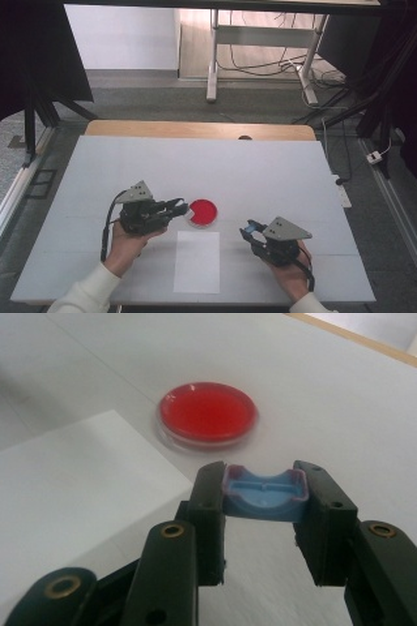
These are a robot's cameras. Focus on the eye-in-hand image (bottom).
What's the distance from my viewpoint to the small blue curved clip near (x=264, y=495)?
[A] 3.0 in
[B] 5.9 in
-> [A]
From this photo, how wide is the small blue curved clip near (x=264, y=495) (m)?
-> 0.012 m.
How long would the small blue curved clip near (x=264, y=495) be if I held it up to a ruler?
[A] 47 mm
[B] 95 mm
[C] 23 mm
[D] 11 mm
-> [C]
